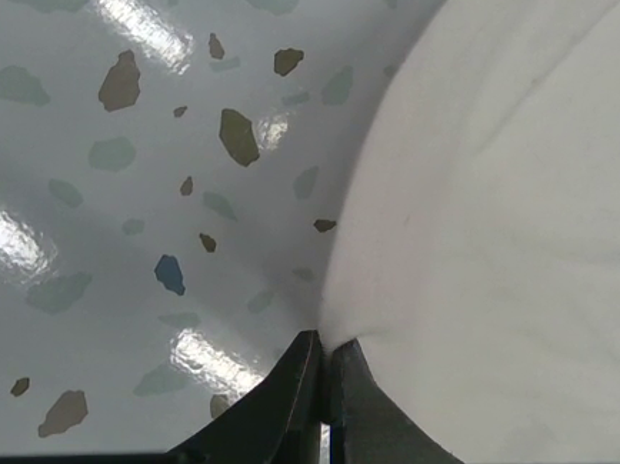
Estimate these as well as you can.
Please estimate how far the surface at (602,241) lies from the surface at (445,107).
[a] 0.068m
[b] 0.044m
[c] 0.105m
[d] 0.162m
c
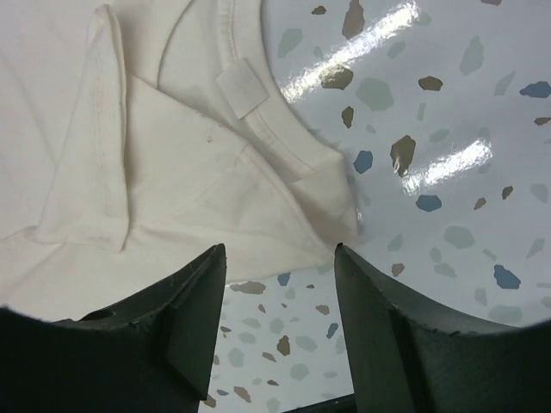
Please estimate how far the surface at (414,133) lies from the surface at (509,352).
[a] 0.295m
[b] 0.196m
b
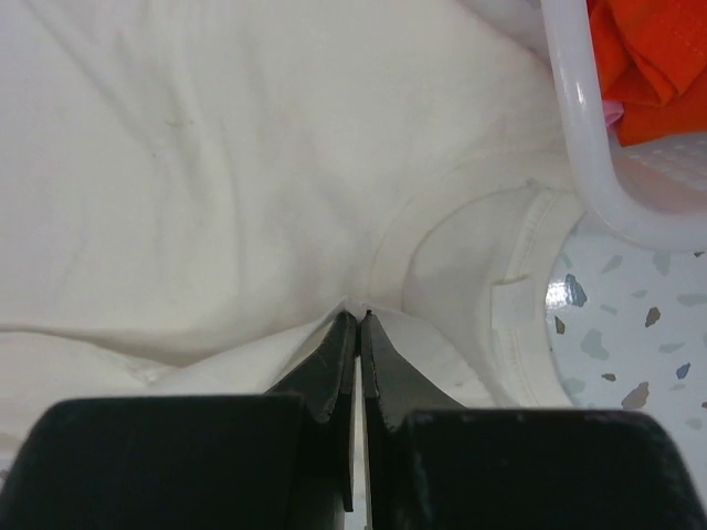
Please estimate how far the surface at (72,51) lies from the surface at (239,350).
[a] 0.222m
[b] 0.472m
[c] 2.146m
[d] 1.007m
a
